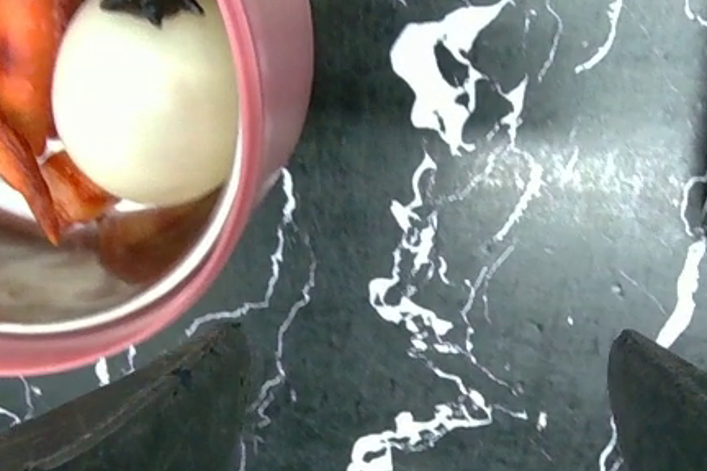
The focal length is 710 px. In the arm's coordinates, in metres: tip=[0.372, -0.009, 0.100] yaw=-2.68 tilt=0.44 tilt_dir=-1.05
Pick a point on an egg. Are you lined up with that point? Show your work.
Egg: at (144, 87)
Where the gripper would land: (436, 202)
Offset right in the image ~ -0.063 m
Offset up in the image ~ 0.047 m
Image right, in the arm's axes = (cos(yaw), sin(yaw)) = (cos(-2.68), sin(-2.68)) = (-0.895, -0.445)
Image up, in the arm's axes = (-sin(yaw), cos(yaw)) = (0.445, -0.895)
Move = offset right * image right + offset up * image up = -0.063 * (-0.895, -0.445) + 0.047 * (0.445, -0.895) = (0.077, -0.014) m
Target = tip + move = (0.372, -0.009) + (0.077, -0.014) = (0.449, -0.023) m
Length of the move = sqrt(0.077**2 + (-0.014)**2) = 0.078 m
Lined up (within 0.02 m)? 0.078 >= 0.02, so no
